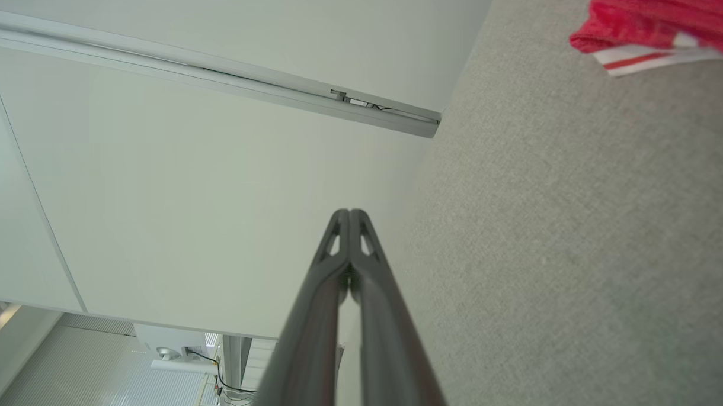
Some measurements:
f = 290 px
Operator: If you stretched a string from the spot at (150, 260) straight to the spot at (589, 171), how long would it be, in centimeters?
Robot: Roughly 110.8 cm
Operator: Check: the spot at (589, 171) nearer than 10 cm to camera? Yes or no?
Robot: No
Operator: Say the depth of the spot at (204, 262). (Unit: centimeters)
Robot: Roughly 91.6 cm
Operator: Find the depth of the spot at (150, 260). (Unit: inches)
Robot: Roughly 35.3 in
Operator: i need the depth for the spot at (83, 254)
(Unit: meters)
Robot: Roughly 0.874 m
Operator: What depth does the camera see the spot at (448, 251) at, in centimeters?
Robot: Roughly 28.6 cm
